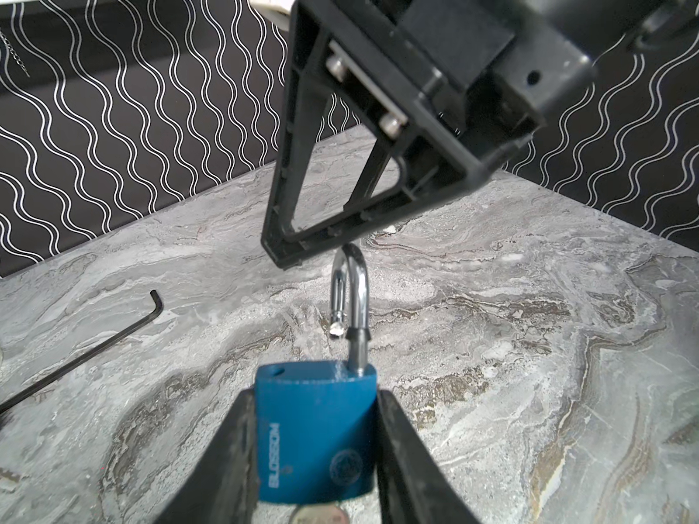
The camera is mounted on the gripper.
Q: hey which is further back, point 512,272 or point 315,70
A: Point 512,272.
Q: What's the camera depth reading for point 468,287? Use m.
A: 0.420 metres.
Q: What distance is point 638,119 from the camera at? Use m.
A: 0.476 metres.
